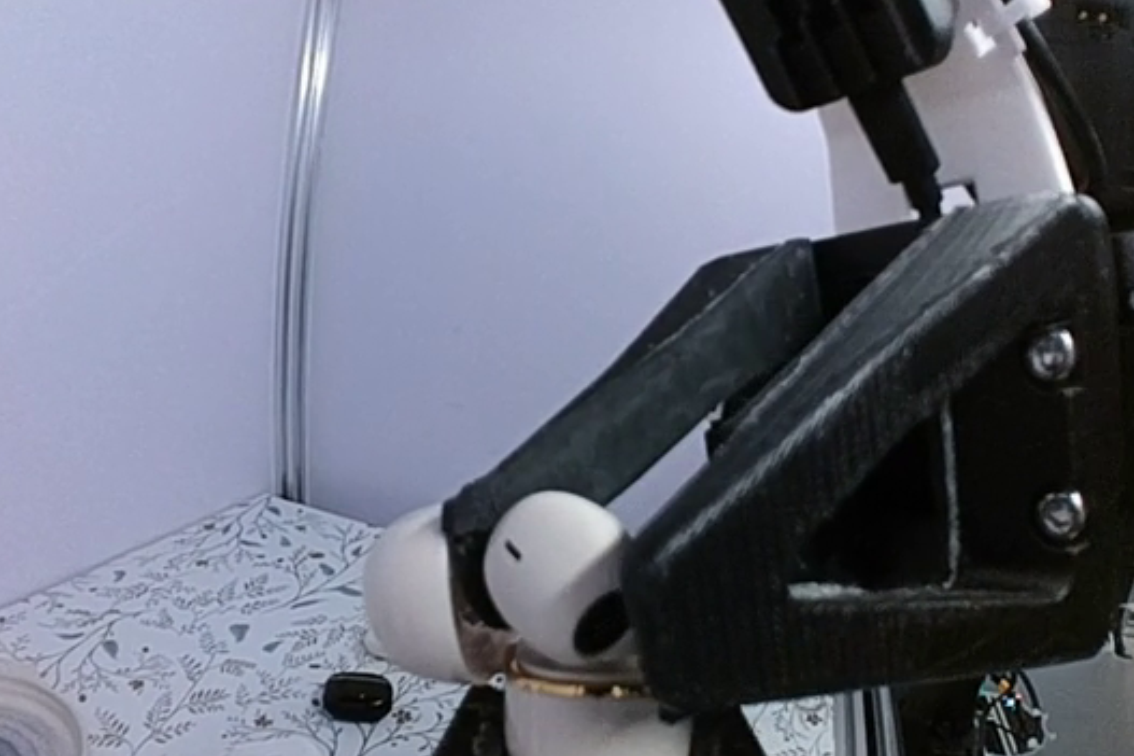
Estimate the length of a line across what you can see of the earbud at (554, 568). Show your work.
Actual span ≈ 1.7 cm
Edges: (553, 493), (557, 664)
Apparent span = sqrt((557 - 553)^2 + (664 - 493)^2) = 171 px
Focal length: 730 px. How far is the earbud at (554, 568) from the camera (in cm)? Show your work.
Distance from the camera = focal length * actual span / apparent span = 730 * 1.7 / 171 = 7.3 cm
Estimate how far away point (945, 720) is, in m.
0.49
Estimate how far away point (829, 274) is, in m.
0.12
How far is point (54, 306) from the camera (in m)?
0.54
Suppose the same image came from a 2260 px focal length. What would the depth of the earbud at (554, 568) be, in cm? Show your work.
Distance from the camera = focal length * actual span / apparent span = 2260 * 1.7 / 171 = 22.5 cm
